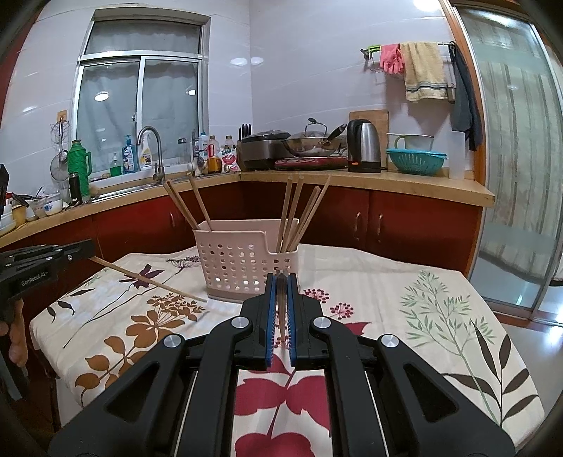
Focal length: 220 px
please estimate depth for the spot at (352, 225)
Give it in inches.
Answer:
29.1 in, roughly.
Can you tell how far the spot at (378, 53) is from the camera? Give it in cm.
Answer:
84.2 cm.
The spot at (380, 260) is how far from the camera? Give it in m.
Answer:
It's roughly 0.540 m from the lens.
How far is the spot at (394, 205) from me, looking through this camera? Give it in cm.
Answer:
That's 61.7 cm.
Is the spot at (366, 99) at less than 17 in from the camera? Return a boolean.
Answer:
false
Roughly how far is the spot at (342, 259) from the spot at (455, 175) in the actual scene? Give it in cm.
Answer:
They're about 66.9 cm apart.
